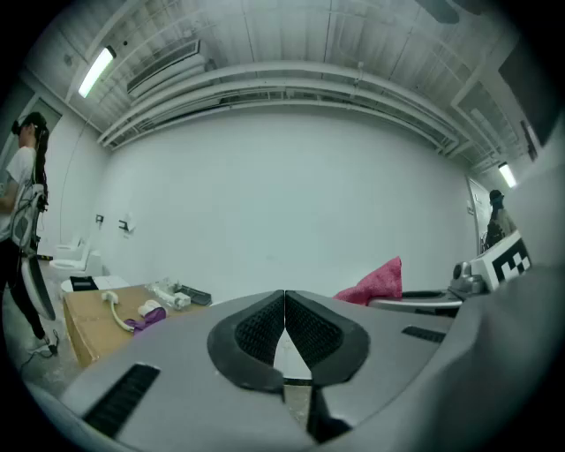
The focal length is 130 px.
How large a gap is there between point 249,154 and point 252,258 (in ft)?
2.96

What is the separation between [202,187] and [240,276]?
0.83m

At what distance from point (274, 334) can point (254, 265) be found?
0.86 metres

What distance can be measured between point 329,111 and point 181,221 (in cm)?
189.5

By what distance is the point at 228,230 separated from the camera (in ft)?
3.16

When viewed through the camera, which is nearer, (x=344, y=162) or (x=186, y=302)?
(x=186, y=302)

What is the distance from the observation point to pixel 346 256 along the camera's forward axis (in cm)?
88.8

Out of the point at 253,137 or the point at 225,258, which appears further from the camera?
the point at 253,137

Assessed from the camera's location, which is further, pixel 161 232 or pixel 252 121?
pixel 252 121

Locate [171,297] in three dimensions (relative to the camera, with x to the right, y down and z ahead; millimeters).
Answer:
(-741, 488, 668)

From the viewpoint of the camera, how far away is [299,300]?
89 mm

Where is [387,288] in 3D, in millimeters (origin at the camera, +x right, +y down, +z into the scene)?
(118, 71, 119)

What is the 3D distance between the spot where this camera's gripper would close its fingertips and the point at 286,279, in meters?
0.83

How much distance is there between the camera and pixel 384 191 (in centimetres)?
97.6

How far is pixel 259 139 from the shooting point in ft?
3.72

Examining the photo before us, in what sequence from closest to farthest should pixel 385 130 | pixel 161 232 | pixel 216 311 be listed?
pixel 216 311, pixel 161 232, pixel 385 130

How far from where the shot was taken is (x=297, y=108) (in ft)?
3.99

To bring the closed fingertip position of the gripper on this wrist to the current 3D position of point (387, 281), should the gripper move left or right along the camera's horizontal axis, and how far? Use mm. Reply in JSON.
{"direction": "right", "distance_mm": 111}

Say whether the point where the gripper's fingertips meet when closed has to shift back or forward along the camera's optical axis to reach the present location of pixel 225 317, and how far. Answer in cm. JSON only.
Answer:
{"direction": "back", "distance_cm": 4.6}

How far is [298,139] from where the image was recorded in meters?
1.11

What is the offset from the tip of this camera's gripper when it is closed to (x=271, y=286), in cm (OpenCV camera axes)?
(-8.7, 37.2, 75.9)

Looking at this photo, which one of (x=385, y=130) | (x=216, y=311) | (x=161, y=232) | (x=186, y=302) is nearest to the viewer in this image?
(x=216, y=311)

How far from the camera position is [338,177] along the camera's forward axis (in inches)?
39.91

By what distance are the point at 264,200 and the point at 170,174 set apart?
1.12 metres

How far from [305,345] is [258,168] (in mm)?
1162

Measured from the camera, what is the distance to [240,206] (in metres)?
1.00

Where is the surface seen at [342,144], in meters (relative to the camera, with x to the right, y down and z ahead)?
(0.566, -0.763, 1.083)
